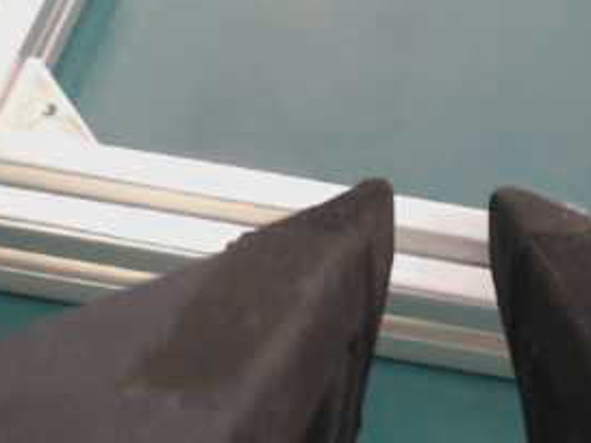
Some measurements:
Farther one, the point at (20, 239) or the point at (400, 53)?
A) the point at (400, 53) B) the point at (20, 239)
A) the point at (400, 53)
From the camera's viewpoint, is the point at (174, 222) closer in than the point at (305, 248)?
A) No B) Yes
A) No
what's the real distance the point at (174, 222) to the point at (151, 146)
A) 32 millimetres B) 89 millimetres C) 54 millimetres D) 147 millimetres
C) 54 millimetres
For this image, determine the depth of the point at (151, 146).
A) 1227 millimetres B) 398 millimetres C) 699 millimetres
B) 398 millimetres
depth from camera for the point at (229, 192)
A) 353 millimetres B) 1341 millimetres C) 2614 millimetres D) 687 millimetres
A) 353 millimetres
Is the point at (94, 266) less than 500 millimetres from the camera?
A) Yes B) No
A) Yes
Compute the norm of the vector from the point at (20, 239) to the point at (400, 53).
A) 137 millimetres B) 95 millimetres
A) 137 millimetres
